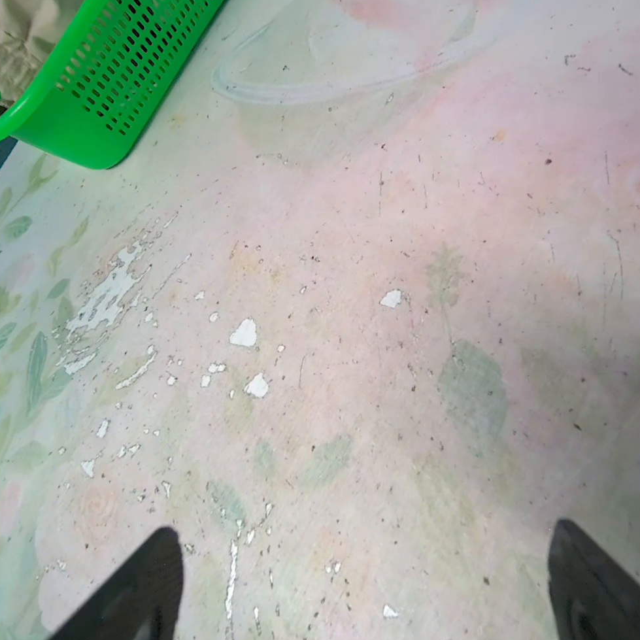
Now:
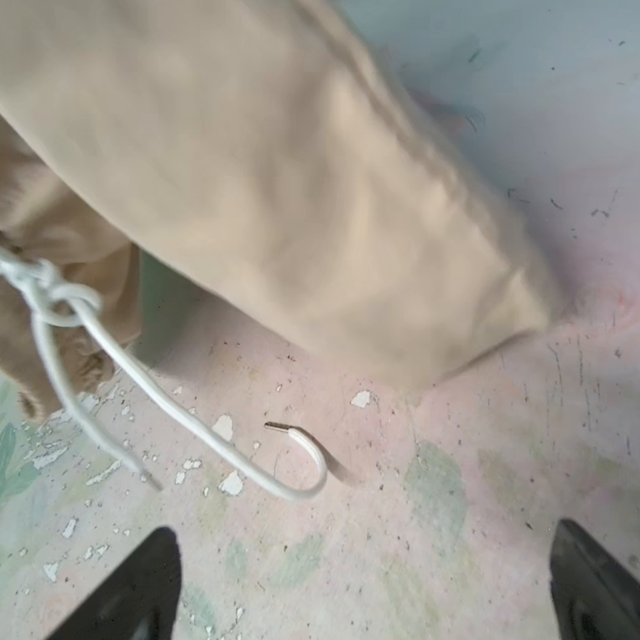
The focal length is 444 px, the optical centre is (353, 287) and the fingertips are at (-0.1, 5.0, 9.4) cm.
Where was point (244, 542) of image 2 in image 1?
[272, 442]
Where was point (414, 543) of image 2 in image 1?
[449, 444]
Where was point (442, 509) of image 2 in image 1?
[479, 409]
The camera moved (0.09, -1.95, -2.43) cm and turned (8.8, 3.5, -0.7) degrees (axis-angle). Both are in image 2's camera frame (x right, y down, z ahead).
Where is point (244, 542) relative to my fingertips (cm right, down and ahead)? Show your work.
Match in image 1: (272, 442)
Lens distortion: small, but non-square pixels can throw off triangulation
Depth by eye ≈ 25.5 cm
Right of the camera ≈ -6.3 cm
Down from the camera ≈ 13.7 cm
From the fingertips = (right, down, depth) − fingertips = (-6.3, 13.7, 25.5) − (-0.1, 5.0, 9.4) = (-6.2, 8.7, 16.1) cm
If I closed now, would that point be between the fingertips? no
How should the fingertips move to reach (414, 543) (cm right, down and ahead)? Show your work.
Match in image 1: (449, 444)
Lens distortion: small, but non-square pixels can throw off triangulation
Depth by eye ≈ 22.0 cm
Right of the camera ≈ 3.0 cm
Down from the camera ≈ 11.9 cm
From the fingertips = (right, down, depth) − fingertips = (3.0, 11.9, 22.0) − (-0.1, 5.0, 9.4) = (3.1, 6.9, 12.6) cm
If I closed now, would that point be between the fingertips? no
